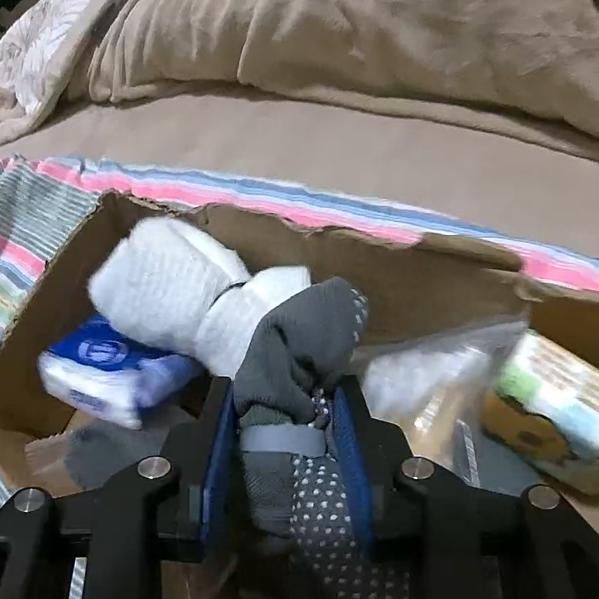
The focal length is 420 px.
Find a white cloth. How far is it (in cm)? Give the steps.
Position in the image: (173, 288)
Edges: (170, 349), (217, 241)
Apparent span = √((217 − 170)² + (349 − 241)²) = 118 px
Real span ≈ 4.2 cm
Distance from the camera = focal length × real span / apparent span = 420 × 4.2 / 118 = 14.9 cm
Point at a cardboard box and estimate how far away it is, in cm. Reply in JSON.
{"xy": [444, 282], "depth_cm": 12.1}
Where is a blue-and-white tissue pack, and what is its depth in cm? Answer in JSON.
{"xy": [101, 372], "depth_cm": 14.2}
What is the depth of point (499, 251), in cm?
10.9
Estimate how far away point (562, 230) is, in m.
0.227
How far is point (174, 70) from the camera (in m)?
0.412
